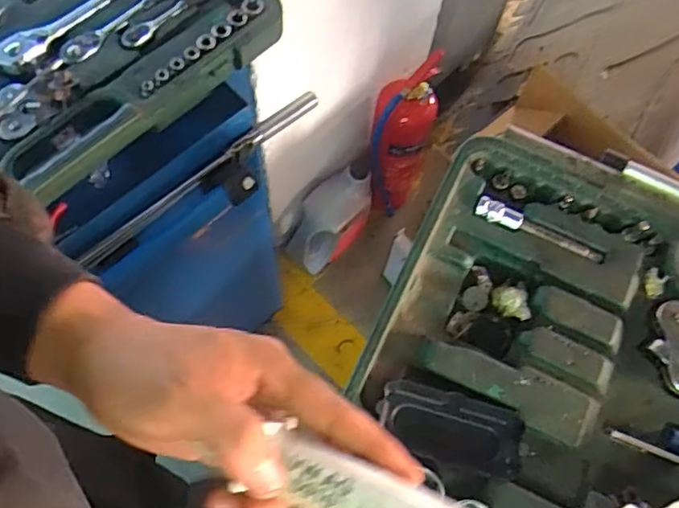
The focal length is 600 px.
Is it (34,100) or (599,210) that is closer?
(599,210)

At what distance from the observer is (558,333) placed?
495 mm

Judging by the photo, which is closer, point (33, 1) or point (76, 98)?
point (76, 98)

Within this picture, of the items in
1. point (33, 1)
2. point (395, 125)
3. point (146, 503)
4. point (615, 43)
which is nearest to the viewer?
point (33, 1)

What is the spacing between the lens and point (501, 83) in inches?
72.73

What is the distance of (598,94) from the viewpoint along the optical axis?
1.455 m

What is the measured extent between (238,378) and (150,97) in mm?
432

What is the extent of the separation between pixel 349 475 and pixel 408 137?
1165mm

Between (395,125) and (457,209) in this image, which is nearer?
(457,209)

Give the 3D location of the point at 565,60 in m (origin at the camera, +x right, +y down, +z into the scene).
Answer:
(0.609, -0.522, 1.629)

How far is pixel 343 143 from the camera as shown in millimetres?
1401

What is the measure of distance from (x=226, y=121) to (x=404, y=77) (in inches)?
29.12

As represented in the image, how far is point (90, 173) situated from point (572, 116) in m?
0.858

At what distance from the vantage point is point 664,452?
466 millimetres

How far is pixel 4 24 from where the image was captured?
663 millimetres

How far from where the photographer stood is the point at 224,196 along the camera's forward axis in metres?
0.662

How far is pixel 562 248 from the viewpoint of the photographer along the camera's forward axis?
52.2 cm

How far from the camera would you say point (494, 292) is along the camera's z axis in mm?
521

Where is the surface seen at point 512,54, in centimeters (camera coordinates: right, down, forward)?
(52.8, -61.1, 184.6)

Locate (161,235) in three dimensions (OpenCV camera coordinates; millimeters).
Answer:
(-199, -20, 675)

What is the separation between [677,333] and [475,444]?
19.1cm

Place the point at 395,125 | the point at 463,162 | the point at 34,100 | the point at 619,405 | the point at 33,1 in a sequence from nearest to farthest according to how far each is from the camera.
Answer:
the point at 619,405
the point at 463,162
the point at 34,100
the point at 33,1
the point at 395,125

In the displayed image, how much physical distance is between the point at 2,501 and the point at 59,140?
41.3cm
